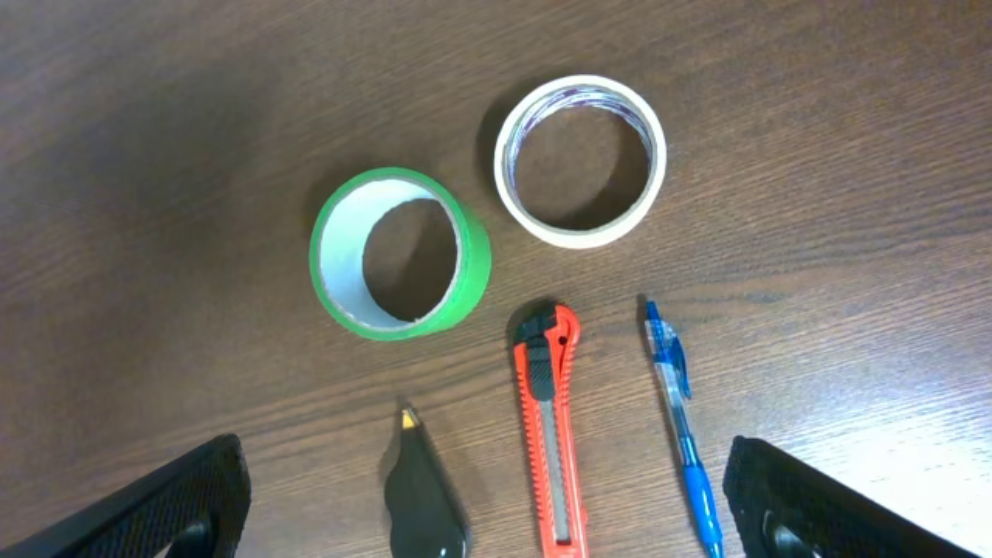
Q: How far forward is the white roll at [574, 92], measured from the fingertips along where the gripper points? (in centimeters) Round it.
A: 22 cm.
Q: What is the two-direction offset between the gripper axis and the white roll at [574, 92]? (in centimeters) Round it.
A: Right: 4 cm; up: 5 cm.
